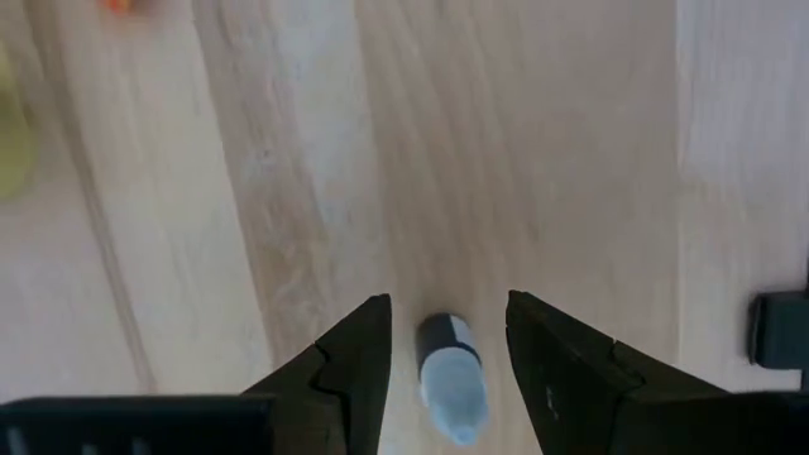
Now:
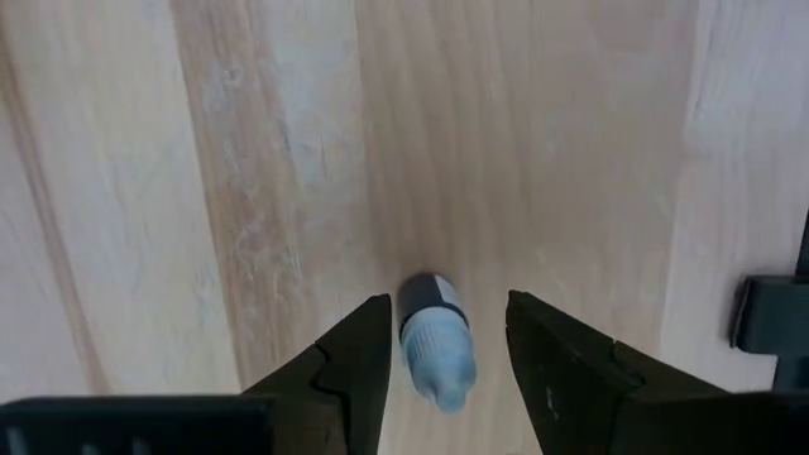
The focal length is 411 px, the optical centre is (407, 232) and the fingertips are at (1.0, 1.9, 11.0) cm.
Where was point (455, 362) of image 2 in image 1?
[468, 398]
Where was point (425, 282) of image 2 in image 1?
[441, 323]
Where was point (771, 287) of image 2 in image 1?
[783, 303]
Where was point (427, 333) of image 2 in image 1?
[442, 372]
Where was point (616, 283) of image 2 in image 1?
[628, 309]
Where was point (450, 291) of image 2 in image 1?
[464, 329]
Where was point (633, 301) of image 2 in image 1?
[647, 325]
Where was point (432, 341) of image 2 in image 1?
[447, 380]
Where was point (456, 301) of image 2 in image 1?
[470, 339]
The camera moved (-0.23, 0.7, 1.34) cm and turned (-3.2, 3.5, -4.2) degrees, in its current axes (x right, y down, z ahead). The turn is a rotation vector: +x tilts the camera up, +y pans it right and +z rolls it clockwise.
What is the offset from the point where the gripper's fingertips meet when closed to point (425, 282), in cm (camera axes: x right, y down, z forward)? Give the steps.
Same point in image 1: (441, 323)
Lens distortion: small
With the camera's turn undone = (441, 323) rotated by (3.2, -3.5, 4.2) degrees = (410, 300)
Disparity in y = 300 - 282 = 18 px
Pixels from centre = 300 - 232 = 68 px
Depth = (focal length × move down - pixels from centre × move ahead) / disparity = (411 × 0.7 - 68 × 1.34) / 18 = (287.7 - 91.12) / 18 = 196.58 / 18 = 10.9 cm
Right of the camera = (x - centre x) × depth / focal length = (425 - 407) × 10.9 / 411 = 0.5 cm
Down from the camera = (y - centre y) × depth / focal length = (282 - 232) × 10.9 / 411 = 1.3 cm
Offset = (right, down, depth) - fingertips = (0.5, 1.3, 10.9) - (1.0, 1.9, 11.0) = (-0.5, -0.6, -0.1) cm
Between the fingers? yes
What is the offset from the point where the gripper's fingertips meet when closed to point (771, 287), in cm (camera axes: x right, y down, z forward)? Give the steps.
Same point in image 1: (783, 303)
Lens distortion: small
With the camera's turn undone = (783, 303) rotated by (3.2, -3.5, 4.2) degrees = (731, 301)
Disparity in x = 731 - 771 = -40 px
Pixels from centre = 731 - 407 = 324 px
Depth = (focal length × move right - pixels from centre × move ahead) / disparity = (411 × (-0.23) - 324 × 1.34) / (-40) = (-94.53 - 434.16) / (-40) = -528.69 / (-40) = 13.2 cm
Right of the camera ≈ 11.9 cm
Down from the camera ≈ 1.8 cm
Offset = (right, down, depth) - fingertips = (11.9, 1.8, 13.2) - (1.0, 1.9, 11.0) = (10.9, -0.1, 2.2) cm
Between the fingers? no
